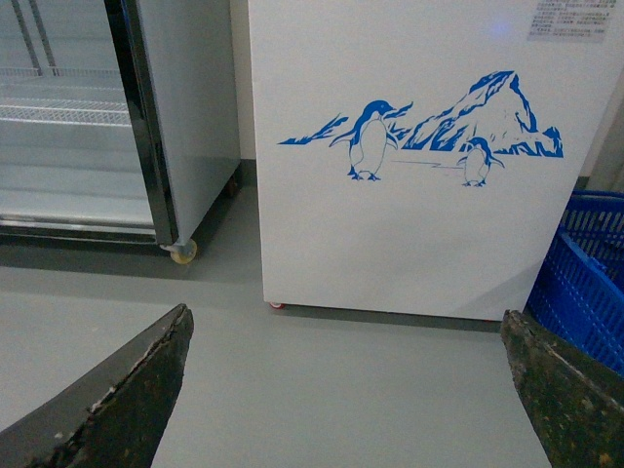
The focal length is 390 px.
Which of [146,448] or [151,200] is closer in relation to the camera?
[146,448]

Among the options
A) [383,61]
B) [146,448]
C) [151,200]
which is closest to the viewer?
[146,448]

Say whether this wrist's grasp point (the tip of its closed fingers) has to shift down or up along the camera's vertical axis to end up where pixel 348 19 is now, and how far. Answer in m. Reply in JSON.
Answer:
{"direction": "up", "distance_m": 0.315}

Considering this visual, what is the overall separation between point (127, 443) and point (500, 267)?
28.39 inches

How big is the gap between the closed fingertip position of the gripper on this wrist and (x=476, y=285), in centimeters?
68.2

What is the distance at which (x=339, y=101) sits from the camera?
0.57 m

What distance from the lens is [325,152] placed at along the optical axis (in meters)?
0.61

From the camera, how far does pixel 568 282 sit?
685mm

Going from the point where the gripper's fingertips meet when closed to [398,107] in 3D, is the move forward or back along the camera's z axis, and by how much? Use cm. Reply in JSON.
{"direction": "forward", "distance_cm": 45.9}

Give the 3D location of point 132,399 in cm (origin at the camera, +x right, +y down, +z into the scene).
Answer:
(-3.4, 3.0, 7.3)

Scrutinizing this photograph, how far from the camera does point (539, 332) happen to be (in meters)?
0.09

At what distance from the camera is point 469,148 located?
579mm

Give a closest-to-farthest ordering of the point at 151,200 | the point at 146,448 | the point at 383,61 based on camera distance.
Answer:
the point at 146,448, the point at 383,61, the point at 151,200

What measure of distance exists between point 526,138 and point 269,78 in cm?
38.3

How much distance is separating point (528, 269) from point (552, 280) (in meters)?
0.08

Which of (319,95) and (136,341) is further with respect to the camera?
(319,95)

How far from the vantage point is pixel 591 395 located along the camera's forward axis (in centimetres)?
7.1

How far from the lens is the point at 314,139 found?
1.971ft

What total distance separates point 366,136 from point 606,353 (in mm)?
507

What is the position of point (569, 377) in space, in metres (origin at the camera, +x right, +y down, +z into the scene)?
(0.051, 0.027, 0.076)

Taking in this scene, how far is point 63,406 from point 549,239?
74.1cm

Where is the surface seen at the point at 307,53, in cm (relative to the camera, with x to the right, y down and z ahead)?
(-0.5, -25.9, 53.9)

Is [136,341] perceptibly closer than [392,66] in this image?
Yes

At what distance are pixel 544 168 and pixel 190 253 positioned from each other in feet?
2.42

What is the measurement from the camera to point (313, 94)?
0.56m

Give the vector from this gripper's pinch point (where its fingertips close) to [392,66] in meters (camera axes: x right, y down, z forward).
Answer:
(0.103, -0.260, 0.433)

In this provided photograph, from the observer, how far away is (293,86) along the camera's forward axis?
0.56 metres
